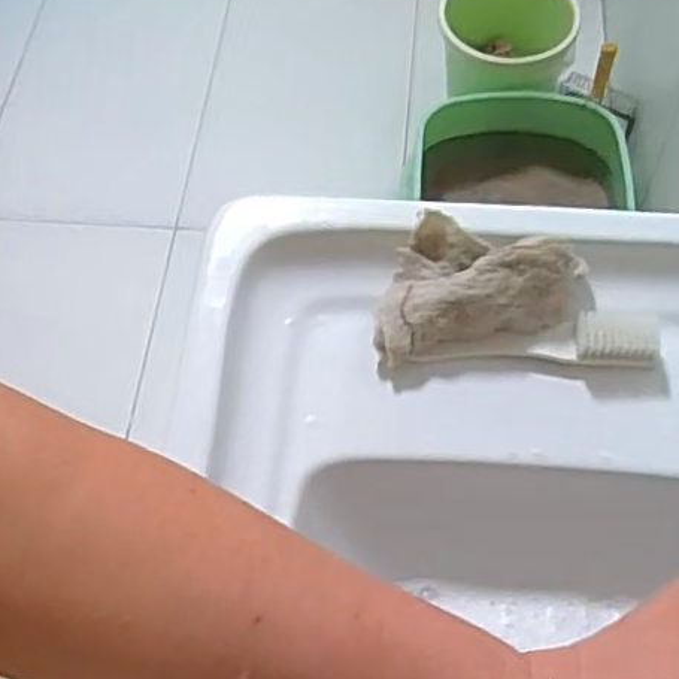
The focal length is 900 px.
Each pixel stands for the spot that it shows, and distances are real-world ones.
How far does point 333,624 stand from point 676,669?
103mm

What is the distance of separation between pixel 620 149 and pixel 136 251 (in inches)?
34.22

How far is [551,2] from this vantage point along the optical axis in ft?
4.965

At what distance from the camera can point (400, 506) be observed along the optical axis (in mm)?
504

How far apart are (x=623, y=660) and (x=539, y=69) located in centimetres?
133.0

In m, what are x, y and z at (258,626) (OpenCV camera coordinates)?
(-0.024, 0.087, 0.275)

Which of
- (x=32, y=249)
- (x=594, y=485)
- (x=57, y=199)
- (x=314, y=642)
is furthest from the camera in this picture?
(x=57, y=199)

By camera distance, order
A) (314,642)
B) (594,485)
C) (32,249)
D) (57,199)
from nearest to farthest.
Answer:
(314,642) < (594,485) < (32,249) < (57,199)

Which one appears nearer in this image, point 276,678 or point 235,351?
point 276,678

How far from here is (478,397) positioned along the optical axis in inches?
20.64

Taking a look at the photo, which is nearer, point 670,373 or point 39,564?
point 39,564

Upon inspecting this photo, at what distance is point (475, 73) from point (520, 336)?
1047 mm

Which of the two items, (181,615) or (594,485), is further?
(594,485)

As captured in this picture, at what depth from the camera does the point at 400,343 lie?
526 mm

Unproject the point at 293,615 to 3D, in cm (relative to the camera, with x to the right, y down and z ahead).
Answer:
(-1.4, 8.5, 27.7)

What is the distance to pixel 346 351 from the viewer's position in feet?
1.765

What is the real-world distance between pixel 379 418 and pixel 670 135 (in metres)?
1.167

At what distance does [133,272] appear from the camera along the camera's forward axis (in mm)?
1640

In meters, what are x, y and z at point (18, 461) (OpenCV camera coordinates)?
(-0.100, 0.038, 0.283)

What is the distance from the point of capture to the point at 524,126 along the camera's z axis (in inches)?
59.97

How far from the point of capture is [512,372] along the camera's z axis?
0.528 meters

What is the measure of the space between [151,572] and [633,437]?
1.062 ft

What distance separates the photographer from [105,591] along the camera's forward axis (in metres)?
0.275
